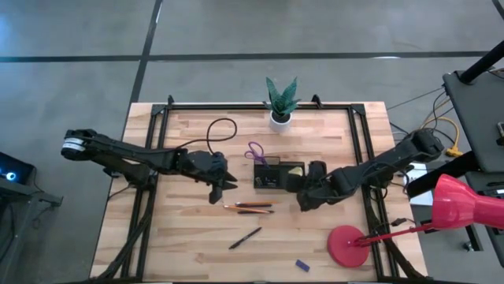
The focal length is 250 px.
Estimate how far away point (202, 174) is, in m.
0.792
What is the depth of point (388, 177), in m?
0.872
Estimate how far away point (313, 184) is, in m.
0.803
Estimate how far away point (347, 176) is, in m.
0.678
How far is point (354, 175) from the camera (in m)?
0.673
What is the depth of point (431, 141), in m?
0.664
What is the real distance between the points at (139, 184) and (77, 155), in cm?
27.4
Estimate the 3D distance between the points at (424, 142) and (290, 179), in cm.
38.5
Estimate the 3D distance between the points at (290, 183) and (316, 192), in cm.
11.9
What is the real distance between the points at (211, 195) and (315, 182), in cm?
33.0
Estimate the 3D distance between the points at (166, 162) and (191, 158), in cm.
8.6
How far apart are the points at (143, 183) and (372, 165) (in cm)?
75.9
